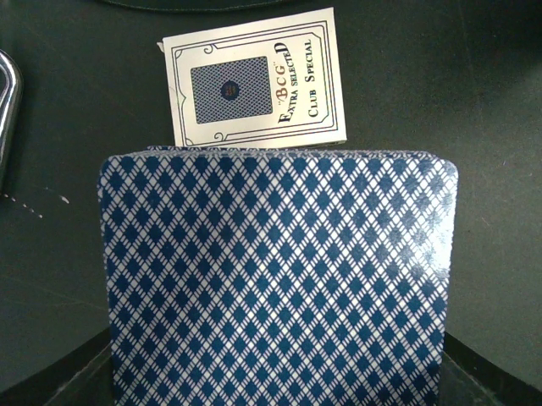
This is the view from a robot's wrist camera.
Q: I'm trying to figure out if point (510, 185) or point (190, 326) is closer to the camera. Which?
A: point (190, 326)
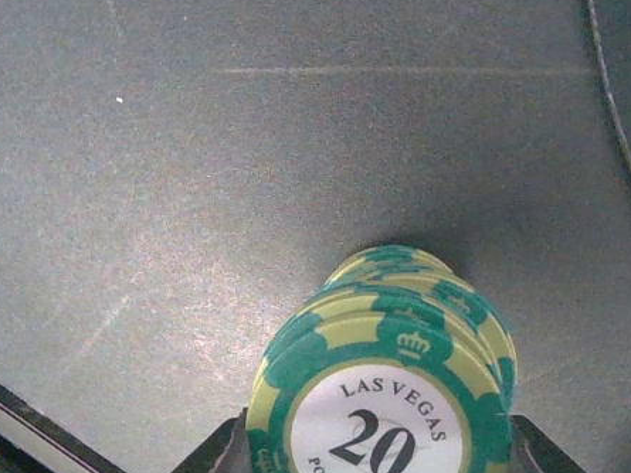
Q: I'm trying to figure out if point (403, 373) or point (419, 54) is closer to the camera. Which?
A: point (403, 373)
